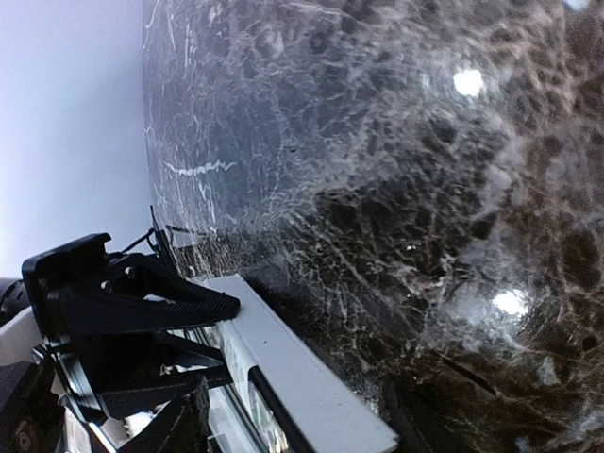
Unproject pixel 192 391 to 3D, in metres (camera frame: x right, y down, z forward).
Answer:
(-0.031, 0.051, 0.089)

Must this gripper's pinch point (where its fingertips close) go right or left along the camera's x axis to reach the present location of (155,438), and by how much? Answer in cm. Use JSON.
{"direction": "left", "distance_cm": 3.3}

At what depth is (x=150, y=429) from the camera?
2.41 inches

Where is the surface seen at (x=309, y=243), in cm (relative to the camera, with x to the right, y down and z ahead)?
(0.6, 0.6, 12.1)

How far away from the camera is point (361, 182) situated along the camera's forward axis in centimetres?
9.0

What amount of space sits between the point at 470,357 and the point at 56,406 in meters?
0.15

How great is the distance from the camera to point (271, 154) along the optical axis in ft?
0.44

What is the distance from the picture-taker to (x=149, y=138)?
525 mm

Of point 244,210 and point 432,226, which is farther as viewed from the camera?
point 244,210

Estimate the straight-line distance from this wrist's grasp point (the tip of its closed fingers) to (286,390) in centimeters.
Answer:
0.6

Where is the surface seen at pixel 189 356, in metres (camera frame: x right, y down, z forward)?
(-0.059, 0.073, 0.166)

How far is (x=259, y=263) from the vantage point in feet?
0.56

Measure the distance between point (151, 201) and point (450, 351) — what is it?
2.422ft

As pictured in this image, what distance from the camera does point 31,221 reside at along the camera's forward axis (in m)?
0.57

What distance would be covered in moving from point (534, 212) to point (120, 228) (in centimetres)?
78.5

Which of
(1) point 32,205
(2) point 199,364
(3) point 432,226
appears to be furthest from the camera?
(1) point 32,205

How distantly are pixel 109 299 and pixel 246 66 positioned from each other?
123mm

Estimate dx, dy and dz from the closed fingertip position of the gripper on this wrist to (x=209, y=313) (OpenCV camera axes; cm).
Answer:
(-3.7, -1.4, 4.1)

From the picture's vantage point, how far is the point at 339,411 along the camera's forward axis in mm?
78

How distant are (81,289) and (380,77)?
14.2 centimetres

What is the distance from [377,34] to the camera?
7.1 cm

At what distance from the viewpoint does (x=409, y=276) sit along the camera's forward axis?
8.0 cm

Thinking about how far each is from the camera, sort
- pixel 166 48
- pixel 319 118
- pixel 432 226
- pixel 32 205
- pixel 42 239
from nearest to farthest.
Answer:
pixel 432 226 → pixel 319 118 → pixel 166 48 → pixel 32 205 → pixel 42 239

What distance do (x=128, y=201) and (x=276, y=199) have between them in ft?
2.16

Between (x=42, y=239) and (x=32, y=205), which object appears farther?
(x=42, y=239)

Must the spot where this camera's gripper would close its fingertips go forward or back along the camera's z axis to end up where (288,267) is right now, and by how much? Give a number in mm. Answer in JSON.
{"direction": "forward", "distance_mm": 47}

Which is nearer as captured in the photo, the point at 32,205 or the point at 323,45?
the point at 323,45
